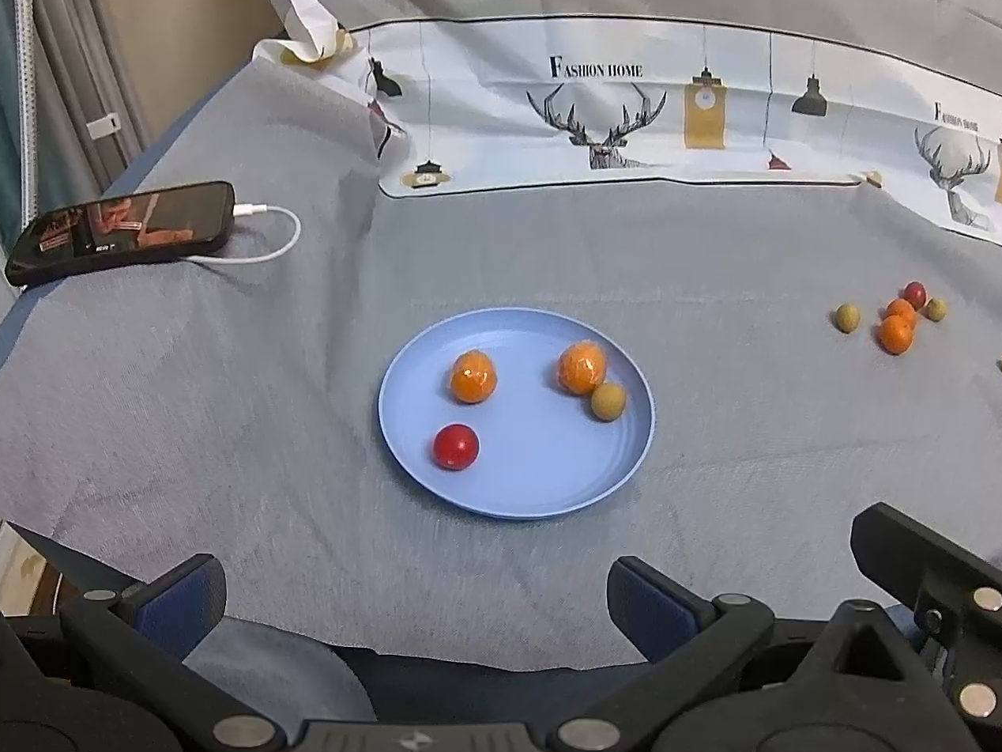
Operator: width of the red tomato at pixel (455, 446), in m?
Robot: About 0.033 m.
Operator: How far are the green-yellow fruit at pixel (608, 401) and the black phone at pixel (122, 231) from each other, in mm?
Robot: About 364 mm.
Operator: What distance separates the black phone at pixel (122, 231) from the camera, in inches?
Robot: About 13.6 in.
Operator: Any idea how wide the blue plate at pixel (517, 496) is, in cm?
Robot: About 20.2 cm.
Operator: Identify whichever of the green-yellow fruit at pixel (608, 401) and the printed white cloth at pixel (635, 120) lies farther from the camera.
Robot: The printed white cloth.
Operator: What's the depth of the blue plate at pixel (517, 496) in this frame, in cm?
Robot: About 39.3 cm.
